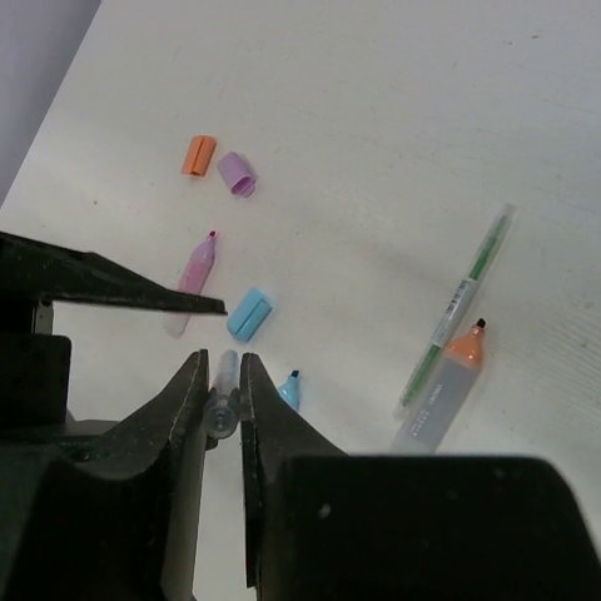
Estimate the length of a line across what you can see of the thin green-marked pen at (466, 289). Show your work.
True span ≈ 15.0 cm
Opposite edges: (403, 409), (511, 206)
Span in the image = sqrt((511 - 403)^2 + (409 - 206)^2) = 230 px
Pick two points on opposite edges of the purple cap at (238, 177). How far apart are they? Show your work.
True span ≈ 4.3 cm
Opposite edges: (225, 157), (250, 194)
Span in the image = sqrt((250 - 225)^2 + (194 - 157)^2) = 45 px
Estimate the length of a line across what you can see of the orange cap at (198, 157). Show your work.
True span ≈ 4.1 cm
Opposite edges: (193, 174), (206, 136)
Span in the image = sqrt((206 - 193)^2 + (174 - 136)^2) = 40 px
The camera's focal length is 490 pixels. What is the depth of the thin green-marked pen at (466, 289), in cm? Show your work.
Distance = focal length * true span / span in the image = 490 * 15.0 / 230 = 32.0 cm
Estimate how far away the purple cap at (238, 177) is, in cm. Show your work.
Distance = focal length * true span / span in the image = 490 * 4.3 / 45 = 46.8 cm
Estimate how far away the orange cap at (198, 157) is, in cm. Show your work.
Distance = focal length * true span / span in the image = 490 * 4.1 / 40 = 50.2 cm
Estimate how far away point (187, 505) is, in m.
0.093
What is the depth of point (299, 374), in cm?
38.2
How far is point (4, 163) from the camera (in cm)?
80.5
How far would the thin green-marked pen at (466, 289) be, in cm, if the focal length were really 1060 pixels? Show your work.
Distance = focal length * true span / span in the image = 1060 * 15.0 / 230 = 69.1 cm
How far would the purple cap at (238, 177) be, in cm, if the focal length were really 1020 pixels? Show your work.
Distance = focal length * true span / span in the image = 1020 * 4.3 / 45 = 97.5 cm
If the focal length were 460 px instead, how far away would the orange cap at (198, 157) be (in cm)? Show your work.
Distance = focal length * true span / span in the image = 460 * 4.1 / 40 = 47.1 cm
